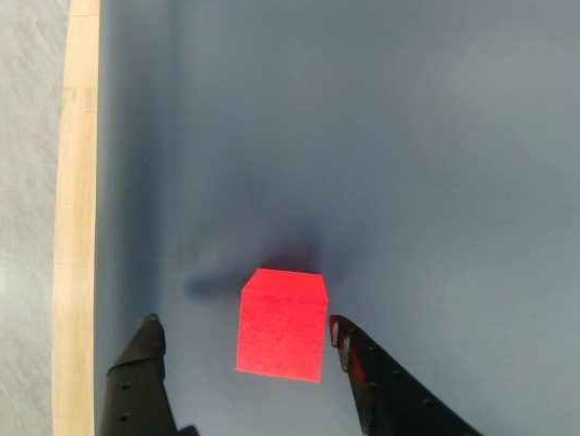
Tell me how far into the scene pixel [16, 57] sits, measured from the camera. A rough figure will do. Pixel [16, 57] sits about 141 millimetres away.
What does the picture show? A red cube sits between two black gripper fingers on a blue-grey surface with a light wooden edge along the left.
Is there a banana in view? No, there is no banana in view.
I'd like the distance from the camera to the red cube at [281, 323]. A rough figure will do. Maybe 112 millimetres.
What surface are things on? It is a smooth blue-grey surface with a light wooden edge.
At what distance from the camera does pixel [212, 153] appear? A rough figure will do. Looks like 147 millimetres.
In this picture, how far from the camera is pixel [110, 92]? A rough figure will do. Its depth is about 144 millimetres.
